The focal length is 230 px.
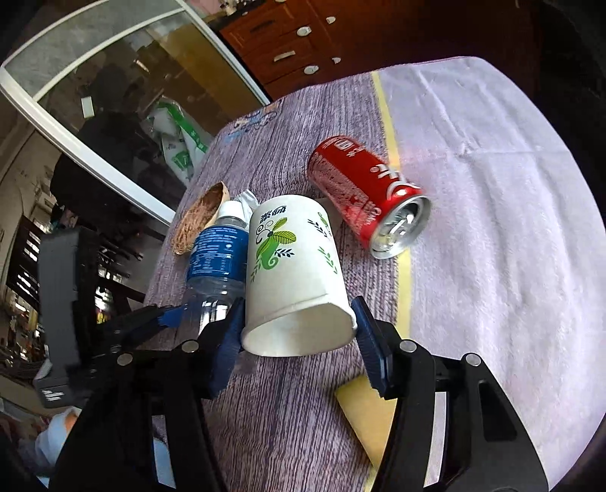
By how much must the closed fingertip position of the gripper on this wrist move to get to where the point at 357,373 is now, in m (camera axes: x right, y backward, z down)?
(0.038, -0.007, 0.051)

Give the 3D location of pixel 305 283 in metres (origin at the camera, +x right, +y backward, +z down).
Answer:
(0.003, -0.096, 0.016)

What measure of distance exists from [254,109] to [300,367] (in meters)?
1.265

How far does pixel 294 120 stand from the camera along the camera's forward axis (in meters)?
0.308

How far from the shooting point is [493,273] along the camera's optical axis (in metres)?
0.116

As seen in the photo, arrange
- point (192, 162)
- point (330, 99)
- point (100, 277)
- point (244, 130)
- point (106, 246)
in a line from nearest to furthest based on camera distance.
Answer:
point (330, 99), point (244, 130), point (100, 277), point (192, 162), point (106, 246)

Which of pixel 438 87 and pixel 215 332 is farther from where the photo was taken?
pixel 438 87

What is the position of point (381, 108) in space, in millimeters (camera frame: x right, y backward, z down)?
(102, -241, -168)

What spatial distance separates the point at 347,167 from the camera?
0.149 m

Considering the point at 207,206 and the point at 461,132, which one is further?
the point at 207,206

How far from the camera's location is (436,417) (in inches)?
3.75

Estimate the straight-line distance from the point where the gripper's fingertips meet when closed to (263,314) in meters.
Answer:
0.040

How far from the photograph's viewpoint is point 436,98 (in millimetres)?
205

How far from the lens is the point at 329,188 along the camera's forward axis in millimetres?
161

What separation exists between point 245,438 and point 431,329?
17.3cm

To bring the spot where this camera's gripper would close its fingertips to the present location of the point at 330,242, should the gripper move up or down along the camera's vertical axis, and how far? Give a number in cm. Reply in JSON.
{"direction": "up", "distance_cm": 3.7}

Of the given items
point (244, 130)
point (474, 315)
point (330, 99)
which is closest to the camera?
point (474, 315)

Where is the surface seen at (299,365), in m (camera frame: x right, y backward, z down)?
(0.000, -0.158, 0.091)

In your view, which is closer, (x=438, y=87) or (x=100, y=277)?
(x=438, y=87)

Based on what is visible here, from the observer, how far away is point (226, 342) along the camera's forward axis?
0.083 metres

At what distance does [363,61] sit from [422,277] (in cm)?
122.0

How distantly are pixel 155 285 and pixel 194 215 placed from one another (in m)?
0.129

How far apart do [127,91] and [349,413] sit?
148.0 cm

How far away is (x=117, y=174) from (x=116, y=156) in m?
0.768

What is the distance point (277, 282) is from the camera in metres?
0.099

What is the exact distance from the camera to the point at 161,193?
1255mm

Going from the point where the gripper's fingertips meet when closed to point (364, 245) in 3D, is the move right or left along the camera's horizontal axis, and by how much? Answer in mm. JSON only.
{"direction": "right", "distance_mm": 41}
